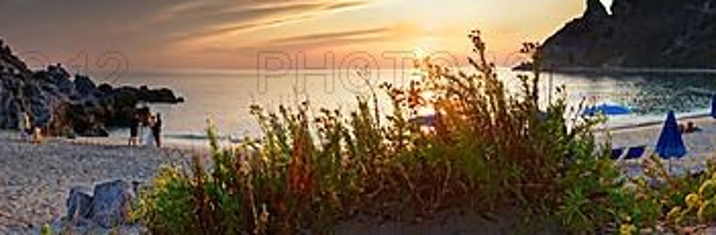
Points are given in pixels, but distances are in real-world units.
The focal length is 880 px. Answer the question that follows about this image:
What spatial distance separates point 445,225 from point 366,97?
0.68 m

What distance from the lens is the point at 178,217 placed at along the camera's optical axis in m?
3.63

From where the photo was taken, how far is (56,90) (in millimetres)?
48548

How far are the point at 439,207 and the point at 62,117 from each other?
132 ft

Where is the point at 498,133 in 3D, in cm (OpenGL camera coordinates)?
(61, -7, -375)

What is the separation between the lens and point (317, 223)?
145 inches

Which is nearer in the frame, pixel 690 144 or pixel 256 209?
pixel 256 209

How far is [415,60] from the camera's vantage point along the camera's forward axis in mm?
3886

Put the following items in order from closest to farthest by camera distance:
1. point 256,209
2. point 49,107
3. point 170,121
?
point 256,209 < point 49,107 < point 170,121

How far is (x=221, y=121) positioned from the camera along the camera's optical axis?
49830 mm

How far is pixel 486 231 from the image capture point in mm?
3867

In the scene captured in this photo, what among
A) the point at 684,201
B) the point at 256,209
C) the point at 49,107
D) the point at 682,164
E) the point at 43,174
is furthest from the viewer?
the point at 49,107

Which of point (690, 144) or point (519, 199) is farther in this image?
point (690, 144)

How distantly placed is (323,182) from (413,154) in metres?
0.43

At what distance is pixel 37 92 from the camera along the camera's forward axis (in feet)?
146

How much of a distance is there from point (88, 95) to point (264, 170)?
58320mm

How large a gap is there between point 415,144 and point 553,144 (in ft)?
2.00

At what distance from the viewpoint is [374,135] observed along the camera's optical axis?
12.8 ft

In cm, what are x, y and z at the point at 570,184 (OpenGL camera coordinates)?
(92, -29, -373)

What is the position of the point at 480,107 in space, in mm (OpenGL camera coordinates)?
(533, 44, -3789)

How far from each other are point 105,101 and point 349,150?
56171mm

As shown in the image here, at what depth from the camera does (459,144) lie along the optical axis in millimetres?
3739
